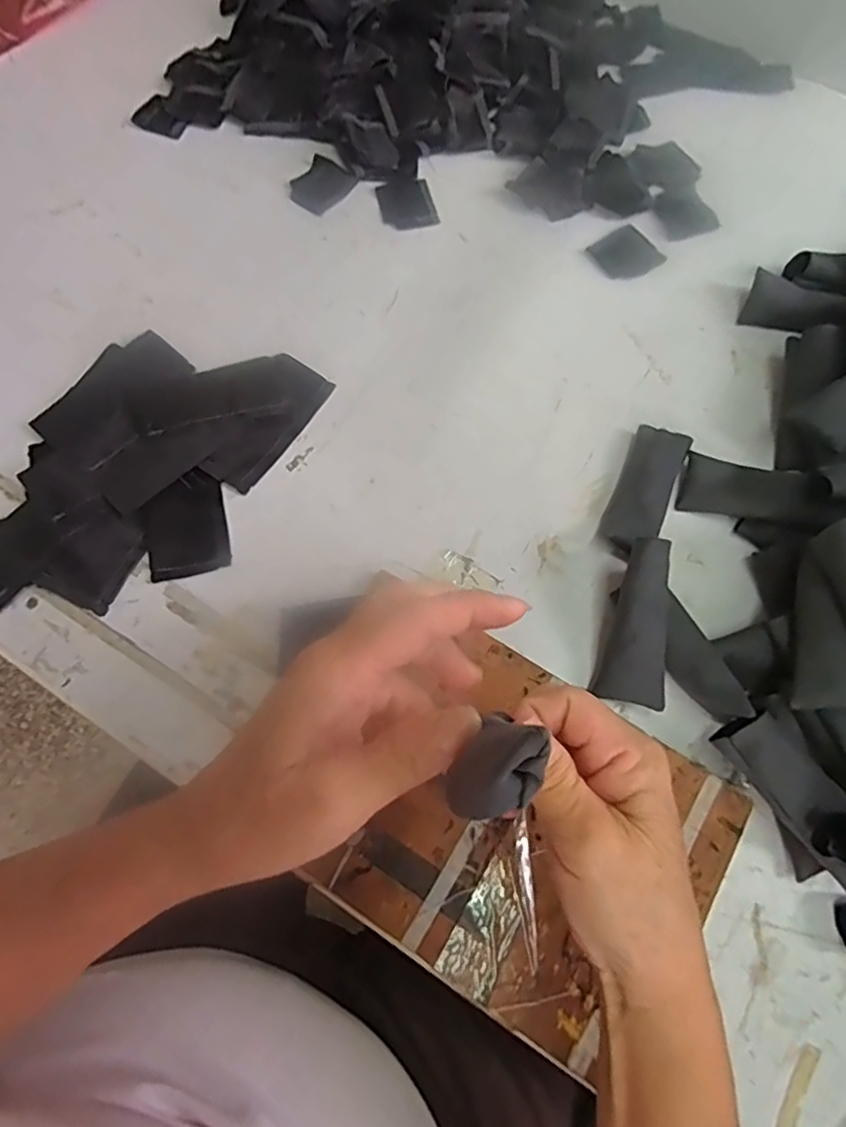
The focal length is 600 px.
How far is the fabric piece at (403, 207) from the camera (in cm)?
54.1
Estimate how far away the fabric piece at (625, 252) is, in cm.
52.8
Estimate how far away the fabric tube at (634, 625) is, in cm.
38.0
